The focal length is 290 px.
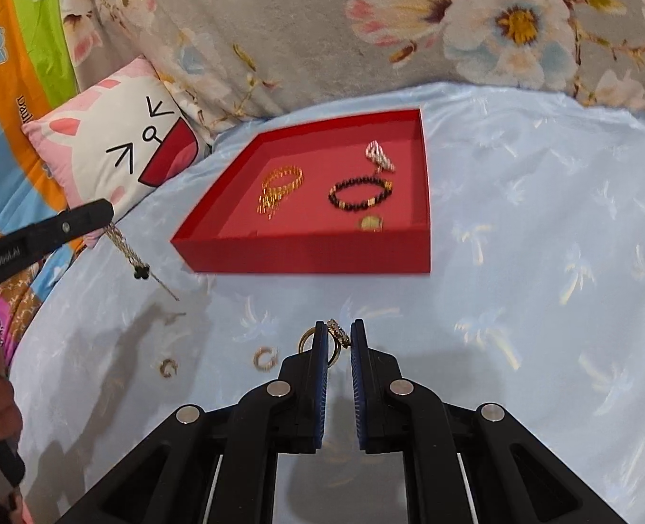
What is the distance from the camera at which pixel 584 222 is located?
0.608 feet

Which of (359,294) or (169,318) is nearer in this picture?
(359,294)

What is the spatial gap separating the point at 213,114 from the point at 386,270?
604 millimetres

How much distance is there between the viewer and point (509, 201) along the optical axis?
240mm

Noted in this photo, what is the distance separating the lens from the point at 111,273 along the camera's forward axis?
363mm

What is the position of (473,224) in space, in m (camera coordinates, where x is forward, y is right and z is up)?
(0.238, 0.135, 0.034)

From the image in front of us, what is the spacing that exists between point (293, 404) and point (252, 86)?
1.989 feet

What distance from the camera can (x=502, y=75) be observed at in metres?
0.336

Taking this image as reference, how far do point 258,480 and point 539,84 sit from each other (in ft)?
1.840

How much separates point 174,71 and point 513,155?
2.290 ft

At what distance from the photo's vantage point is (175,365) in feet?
0.724

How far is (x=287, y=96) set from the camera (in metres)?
0.512

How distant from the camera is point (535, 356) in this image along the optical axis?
0.473ft

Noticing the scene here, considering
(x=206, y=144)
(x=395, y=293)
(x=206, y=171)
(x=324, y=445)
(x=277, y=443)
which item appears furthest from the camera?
(x=206, y=144)

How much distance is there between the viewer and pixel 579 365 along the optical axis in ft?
0.412

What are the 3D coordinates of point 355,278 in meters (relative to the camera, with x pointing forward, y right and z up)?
(0.236, 0.026, -0.013)

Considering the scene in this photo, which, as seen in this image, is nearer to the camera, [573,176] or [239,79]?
[573,176]

